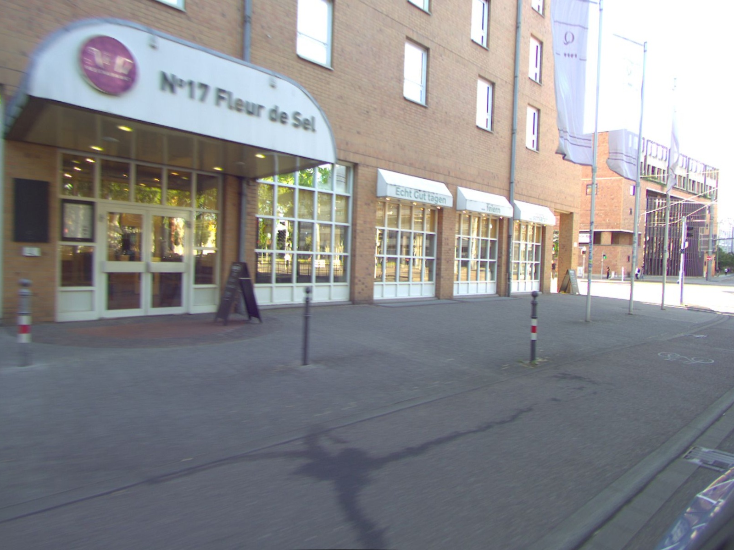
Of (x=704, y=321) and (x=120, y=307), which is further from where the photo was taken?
(x=704, y=321)

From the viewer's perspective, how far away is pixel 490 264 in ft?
58.2

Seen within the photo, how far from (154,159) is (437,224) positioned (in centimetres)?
938

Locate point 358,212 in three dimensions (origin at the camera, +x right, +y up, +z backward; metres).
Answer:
(-0.23, 1.65, -12.47)

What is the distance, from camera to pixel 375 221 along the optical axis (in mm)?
13278

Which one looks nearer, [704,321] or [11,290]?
[11,290]

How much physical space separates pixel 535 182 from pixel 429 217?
6940 millimetres

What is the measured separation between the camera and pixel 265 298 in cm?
1080

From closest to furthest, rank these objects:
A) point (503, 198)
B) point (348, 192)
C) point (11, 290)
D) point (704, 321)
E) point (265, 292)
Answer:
point (11, 290) < point (265, 292) < point (348, 192) < point (704, 321) < point (503, 198)

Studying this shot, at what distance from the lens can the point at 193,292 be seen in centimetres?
959

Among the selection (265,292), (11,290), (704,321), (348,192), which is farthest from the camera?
(704,321)

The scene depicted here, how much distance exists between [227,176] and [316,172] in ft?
8.58

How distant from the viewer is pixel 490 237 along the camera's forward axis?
17495 millimetres

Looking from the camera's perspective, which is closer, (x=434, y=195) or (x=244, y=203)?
(x=244, y=203)

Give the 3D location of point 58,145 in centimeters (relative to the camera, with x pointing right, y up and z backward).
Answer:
(-528, 215, -753)

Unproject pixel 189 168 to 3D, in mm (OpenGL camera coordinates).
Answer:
(-3717, 2140, -9360)

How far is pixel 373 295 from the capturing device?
42.5 ft

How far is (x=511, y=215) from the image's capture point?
1792cm

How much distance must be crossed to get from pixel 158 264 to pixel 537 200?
52.6 ft

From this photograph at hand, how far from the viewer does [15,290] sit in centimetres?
723

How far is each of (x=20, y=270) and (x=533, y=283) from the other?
1836cm

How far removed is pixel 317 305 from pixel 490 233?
28.4ft

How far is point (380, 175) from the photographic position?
1281 centimetres
